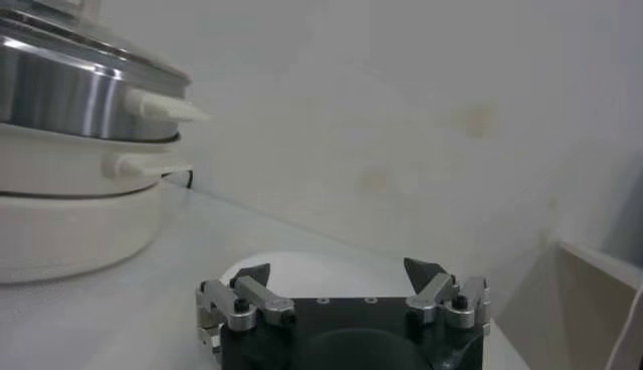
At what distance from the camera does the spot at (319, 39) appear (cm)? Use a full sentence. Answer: The spot at (319, 39) appears at a camera distance of 63.5 centimetres.
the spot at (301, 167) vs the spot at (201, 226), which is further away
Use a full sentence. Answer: As for the spot at (301, 167) and the spot at (201, 226), the farther away is the spot at (301, 167).
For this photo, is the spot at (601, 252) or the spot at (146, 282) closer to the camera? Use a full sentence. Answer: From the camera's viewpoint, the closer of the spot at (601, 252) and the spot at (146, 282) is the spot at (146, 282).
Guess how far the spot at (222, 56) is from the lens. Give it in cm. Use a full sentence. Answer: The z-distance from the camera to the spot at (222, 56) is 65.4 centimetres.
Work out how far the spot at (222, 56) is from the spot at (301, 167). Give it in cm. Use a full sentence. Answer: Measured in 3D, the distance from the spot at (222, 56) to the spot at (301, 167) is 26.9 centimetres.
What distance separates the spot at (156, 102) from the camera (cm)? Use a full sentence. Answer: Relative to the camera, the spot at (156, 102) sits at a depth of 30.3 centimetres.
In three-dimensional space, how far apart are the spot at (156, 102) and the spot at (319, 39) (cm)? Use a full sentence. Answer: A straight line from the spot at (156, 102) to the spot at (319, 39) would be 41.9 centimetres long.
